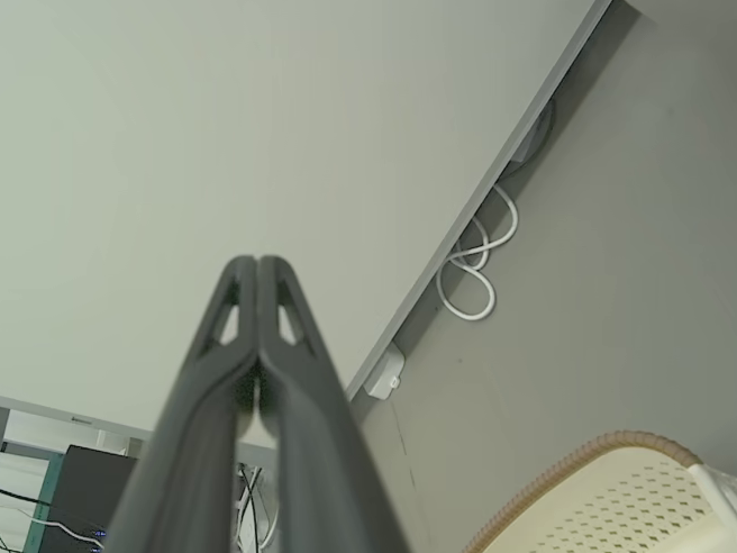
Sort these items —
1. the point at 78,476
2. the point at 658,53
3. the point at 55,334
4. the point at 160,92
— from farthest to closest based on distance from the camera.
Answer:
1. the point at 78,476
2. the point at 55,334
3. the point at 658,53
4. the point at 160,92

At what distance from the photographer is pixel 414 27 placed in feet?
2.196

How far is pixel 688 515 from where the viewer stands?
1.658 ft

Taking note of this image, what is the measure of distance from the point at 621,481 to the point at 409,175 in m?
0.453

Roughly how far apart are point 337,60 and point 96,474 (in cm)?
195.4

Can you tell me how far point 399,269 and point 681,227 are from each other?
1.213 ft

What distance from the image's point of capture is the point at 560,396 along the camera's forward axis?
0.699m

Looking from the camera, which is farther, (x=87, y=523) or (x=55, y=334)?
(x=87, y=523)

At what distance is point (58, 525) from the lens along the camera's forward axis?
1632 millimetres

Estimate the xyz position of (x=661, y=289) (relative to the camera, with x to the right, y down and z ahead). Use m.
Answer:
(0.297, 0.012, 0.626)

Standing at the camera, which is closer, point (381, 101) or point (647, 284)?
point (647, 284)

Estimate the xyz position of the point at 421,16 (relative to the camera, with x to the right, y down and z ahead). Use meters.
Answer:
(0.064, -0.314, 0.664)

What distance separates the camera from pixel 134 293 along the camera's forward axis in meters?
0.785

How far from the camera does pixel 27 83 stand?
1.924 ft

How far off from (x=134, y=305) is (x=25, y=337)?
0.612 ft

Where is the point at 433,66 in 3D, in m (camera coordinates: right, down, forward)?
(0.080, -0.265, 0.703)

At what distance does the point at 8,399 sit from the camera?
841 mm

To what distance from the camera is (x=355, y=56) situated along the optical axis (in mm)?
670

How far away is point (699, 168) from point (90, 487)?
2105 millimetres

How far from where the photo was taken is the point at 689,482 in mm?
479

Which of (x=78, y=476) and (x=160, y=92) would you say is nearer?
(x=160, y=92)

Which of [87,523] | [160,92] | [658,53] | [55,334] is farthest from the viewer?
[87,523]

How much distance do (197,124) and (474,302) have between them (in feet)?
1.607
